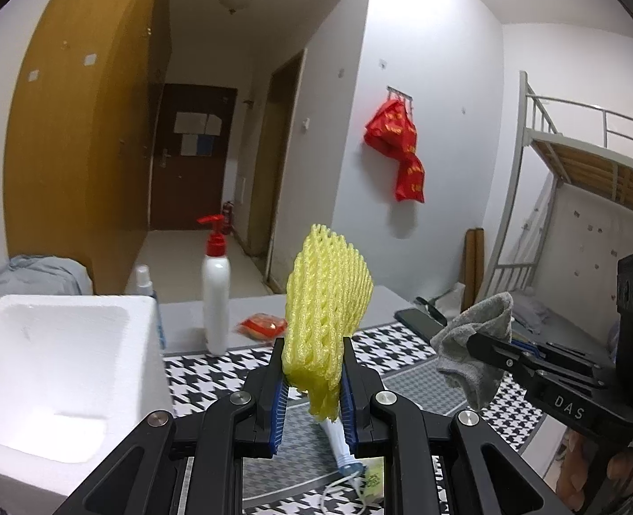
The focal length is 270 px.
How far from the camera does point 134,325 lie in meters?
0.157

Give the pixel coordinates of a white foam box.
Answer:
(34, 366)

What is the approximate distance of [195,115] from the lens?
3079 mm

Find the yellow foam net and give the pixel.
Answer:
(328,294)

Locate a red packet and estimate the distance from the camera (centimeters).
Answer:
[263,326], 43.2 centimeters

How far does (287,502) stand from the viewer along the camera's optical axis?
179mm

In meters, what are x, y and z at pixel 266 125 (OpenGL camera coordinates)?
(-0.505, 1.359, -2.554)

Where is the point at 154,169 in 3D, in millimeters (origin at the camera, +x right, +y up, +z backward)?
(-2157, 1213, -3088)

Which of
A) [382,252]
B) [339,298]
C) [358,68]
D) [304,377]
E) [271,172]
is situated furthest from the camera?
[271,172]

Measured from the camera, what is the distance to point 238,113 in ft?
10.927

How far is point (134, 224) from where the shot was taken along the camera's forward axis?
228.5 cm

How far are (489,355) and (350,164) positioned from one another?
1.369 metres

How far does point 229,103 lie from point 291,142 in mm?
2056

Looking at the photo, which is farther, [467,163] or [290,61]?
[290,61]

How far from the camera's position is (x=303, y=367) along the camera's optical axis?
3.42 inches

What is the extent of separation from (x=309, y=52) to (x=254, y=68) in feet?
6.403

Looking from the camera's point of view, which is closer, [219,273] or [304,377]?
[304,377]

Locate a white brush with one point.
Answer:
(339,446)

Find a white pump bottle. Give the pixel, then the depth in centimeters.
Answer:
(215, 294), 34.0 centimeters

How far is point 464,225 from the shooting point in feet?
6.781

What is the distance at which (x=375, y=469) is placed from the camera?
19.6cm

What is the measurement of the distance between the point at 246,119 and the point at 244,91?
19.05 inches
